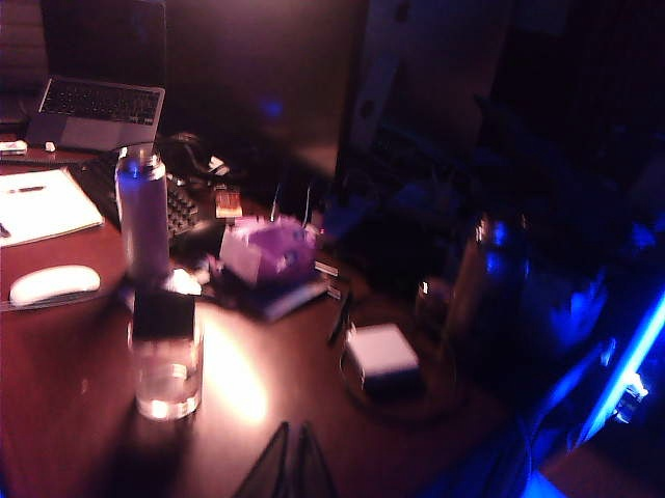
The keyboard at [79, 99] is fixed in place. Closer to the camera or farther from it: which way does the white bottle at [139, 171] have to go to reach it?
=> Farther.
Which horizontal direction should the keyboard at [79, 99] be moved so that it is in the centre of the image, not off to one side?
=> Right.
